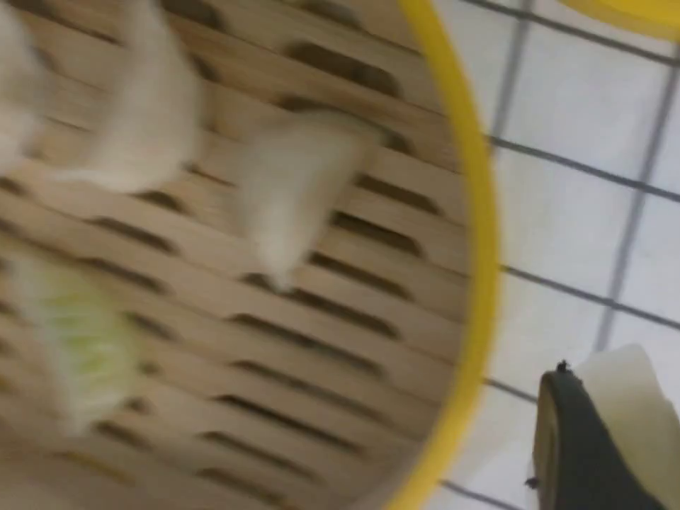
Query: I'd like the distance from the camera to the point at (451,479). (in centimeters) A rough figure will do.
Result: roughly 25 centimeters
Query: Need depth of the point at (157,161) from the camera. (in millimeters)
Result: roughly 239 millimeters
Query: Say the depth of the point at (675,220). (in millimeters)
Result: roughly 222 millimeters
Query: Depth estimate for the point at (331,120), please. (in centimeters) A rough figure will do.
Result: roughly 22 centimeters
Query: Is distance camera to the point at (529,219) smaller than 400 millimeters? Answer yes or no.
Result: yes
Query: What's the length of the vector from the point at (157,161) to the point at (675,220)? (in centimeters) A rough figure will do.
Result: roughly 19 centimeters
